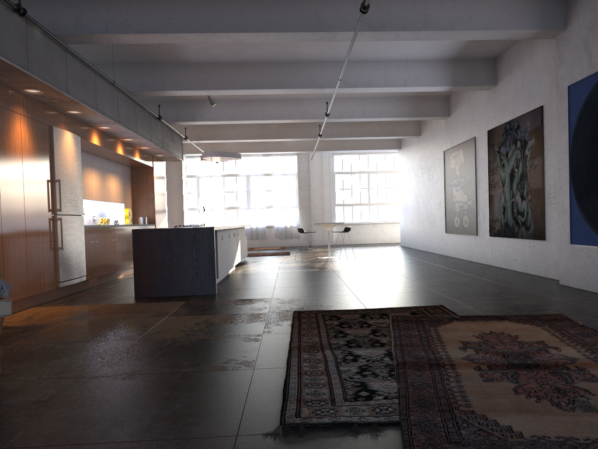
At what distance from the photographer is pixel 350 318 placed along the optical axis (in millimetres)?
5117

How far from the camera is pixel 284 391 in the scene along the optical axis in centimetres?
296

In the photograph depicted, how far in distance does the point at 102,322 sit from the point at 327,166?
1630cm

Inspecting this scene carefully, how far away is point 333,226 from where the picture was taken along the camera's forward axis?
13.7 metres

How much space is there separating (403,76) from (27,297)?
7.23 m

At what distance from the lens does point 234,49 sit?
886cm

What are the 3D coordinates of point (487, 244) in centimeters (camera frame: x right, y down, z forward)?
(340, 17, 1055)

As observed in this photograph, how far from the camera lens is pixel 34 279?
6647 millimetres

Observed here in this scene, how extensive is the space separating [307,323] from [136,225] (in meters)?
7.28

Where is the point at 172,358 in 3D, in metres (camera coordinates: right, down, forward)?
(-1.12, 0.92, 3.89)

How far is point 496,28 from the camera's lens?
6.91 metres

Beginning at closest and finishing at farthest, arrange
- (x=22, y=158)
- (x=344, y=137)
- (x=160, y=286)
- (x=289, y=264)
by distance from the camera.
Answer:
1. (x=22, y=158)
2. (x=160, y=286)
3. (x=289, y=264)
4. (x=344, y=137)

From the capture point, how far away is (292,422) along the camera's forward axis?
98.1 inches

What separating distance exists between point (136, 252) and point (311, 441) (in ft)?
18.3

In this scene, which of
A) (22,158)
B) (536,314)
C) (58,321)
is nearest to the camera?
(536,314)

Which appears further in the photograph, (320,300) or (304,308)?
(320,300)

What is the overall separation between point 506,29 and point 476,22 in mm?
408

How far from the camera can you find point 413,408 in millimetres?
2586

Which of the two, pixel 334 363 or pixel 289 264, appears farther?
pixel 289 264

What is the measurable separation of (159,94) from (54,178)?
3179 mm

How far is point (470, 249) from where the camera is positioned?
38.0 ft

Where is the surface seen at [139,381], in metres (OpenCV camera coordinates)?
(-1.17, 0.94, 3.33)

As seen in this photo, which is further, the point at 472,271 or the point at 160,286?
the point at 472,271
